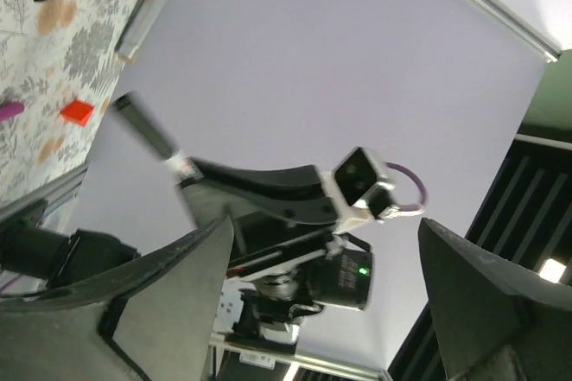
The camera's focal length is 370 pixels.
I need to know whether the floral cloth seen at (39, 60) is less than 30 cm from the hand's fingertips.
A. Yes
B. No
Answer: B. No
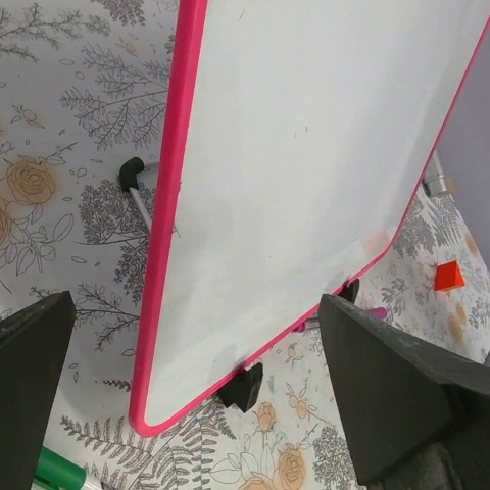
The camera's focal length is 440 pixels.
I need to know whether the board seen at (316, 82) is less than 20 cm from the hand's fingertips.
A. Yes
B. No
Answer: A. Yes
